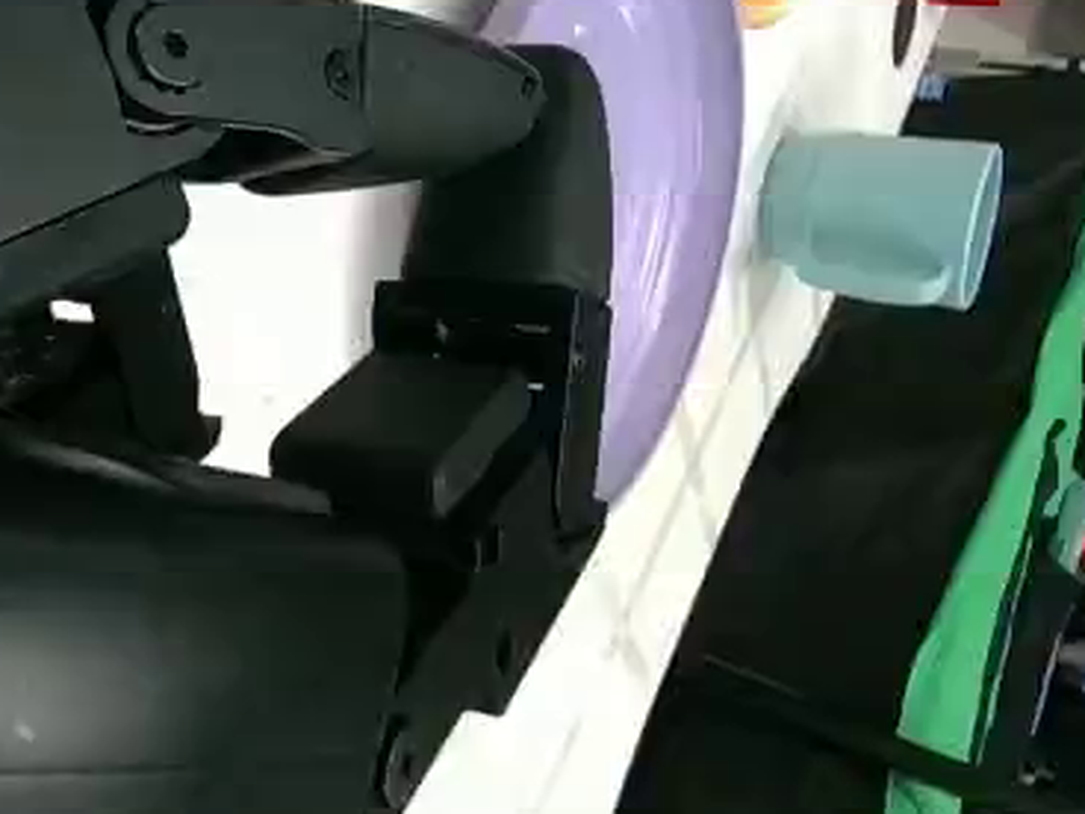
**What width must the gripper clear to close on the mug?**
roughly 104 millimetres

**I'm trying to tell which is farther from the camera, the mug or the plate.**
The mug, it's more distant.

